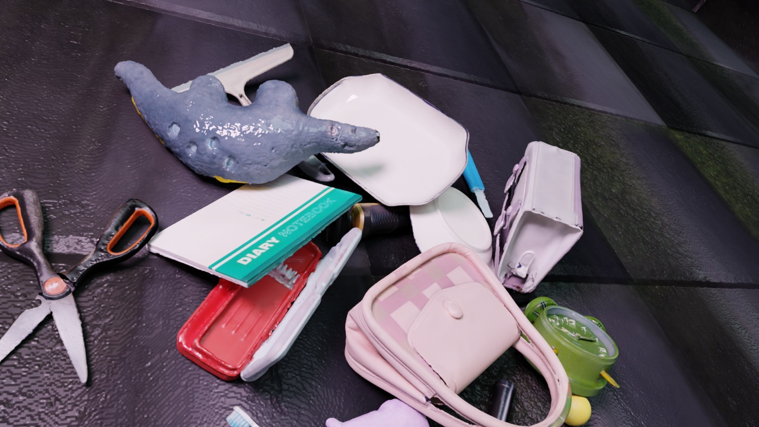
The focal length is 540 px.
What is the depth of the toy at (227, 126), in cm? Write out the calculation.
Edge pixels: (135, 106), (379, 138)
True size parallel to the image plane ≈ 31.1 cm
Size in the image = √((379 − 135)² + (138 − 106)²) = 246 px
Depth = focal length × true size ÷ size in the image = 540 × 31.1 ÷ 246 = 68.3 cm
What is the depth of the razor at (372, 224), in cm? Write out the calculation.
Edge pixels: (324, 231), (409, 213)
True size parallel to the image plane ≈ 11.8 cm
Size in the image = √((409 − 324)² + (231 − 213)²) = 87 px
Depth = focal length × true size ÷ size in the image = 540 × 11.8 ÷ 87 = 73.2 cm
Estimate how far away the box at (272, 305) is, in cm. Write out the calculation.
Edge pixels: (354, 228), (231, 379)
True size parallel to the image plane ≈ 20.5 cm
Size in the image = √((354 − 231)² + (379 − 228)²) = 195 px
Depth = focal length × true size ÷ size in the image = 540 × 20.5 ÷ 195 = 56.8 cm
